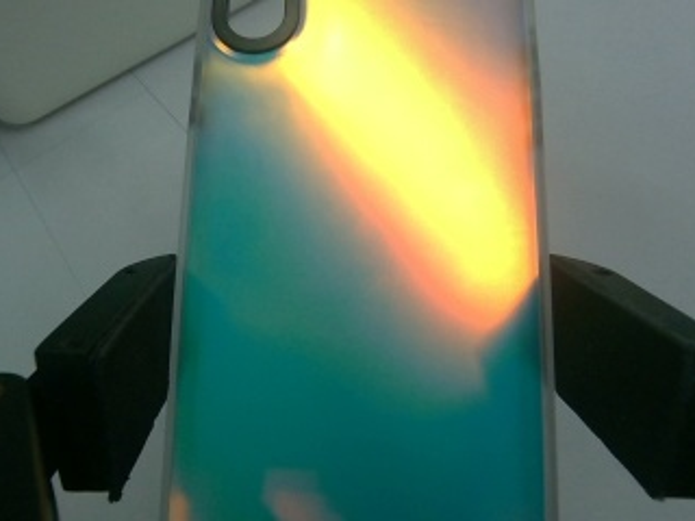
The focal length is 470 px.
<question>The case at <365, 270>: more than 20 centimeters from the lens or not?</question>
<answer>No</answer>
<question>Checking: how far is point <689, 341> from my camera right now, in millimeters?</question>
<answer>Approximately 66 millimeters.</answer>
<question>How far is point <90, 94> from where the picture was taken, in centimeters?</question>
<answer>Depth: 28.8 centimeters.</answer>
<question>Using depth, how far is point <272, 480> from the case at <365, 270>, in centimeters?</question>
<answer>Looks like 3.7 centimeters.</answer>
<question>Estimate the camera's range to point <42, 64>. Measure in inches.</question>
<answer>9.9 inches, roughly.</answer>
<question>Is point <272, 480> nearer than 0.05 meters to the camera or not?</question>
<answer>No</answer>
